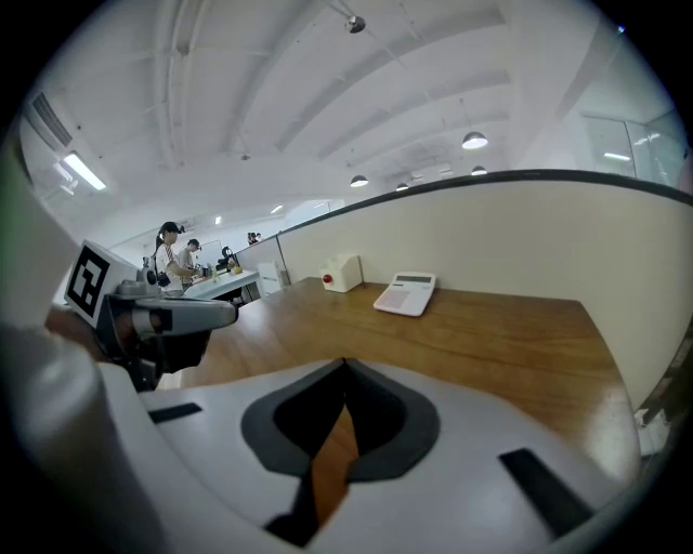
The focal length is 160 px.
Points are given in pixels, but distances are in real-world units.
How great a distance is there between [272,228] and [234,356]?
5.573m

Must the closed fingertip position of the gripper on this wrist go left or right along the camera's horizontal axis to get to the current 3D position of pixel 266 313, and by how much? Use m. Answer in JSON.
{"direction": "left", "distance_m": 0.256}

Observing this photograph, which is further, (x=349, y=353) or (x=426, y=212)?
(x=426, y=212)

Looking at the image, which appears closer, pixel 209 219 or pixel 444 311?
pixel 444 311

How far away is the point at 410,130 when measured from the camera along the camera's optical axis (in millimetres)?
3053

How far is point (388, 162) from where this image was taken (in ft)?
14.373

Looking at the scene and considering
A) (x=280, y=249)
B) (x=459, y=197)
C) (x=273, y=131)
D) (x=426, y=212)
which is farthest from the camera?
(x=273, y=131)

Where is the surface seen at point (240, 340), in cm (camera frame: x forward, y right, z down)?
(36.4, -27.5, 16.6)

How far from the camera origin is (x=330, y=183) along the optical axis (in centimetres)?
453.8

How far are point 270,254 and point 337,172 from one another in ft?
14.869

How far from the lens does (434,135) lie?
3104mm

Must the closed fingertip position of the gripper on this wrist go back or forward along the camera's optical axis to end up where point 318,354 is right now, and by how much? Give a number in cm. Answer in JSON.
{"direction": "forward", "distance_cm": 17.4}

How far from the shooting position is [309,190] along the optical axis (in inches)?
168.25

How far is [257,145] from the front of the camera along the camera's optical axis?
2947mm

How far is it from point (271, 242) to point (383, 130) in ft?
13.580

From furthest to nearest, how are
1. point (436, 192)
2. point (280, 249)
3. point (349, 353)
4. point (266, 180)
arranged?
1. point (266, 180)
2. point (280, 249)
3. point (436, 192)
4. point (349, 353)

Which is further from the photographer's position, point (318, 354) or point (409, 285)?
point (409, 285)

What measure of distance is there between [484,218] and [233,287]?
1.654 meters

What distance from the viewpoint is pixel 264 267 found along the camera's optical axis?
1.032 metres

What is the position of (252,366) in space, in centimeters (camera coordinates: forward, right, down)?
(26.9, -18.4, 17.5)

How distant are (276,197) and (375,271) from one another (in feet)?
14.422

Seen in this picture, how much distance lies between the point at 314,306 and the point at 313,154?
4.842 m

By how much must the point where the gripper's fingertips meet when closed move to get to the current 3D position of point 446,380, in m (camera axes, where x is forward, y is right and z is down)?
(0.067, 0.136, 0.083)

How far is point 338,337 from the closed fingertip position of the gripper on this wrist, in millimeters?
224

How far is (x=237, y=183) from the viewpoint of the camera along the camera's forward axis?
3262mm

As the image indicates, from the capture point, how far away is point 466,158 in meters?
3.460

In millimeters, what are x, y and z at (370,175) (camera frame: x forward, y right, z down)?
(5206, 824, -3550)
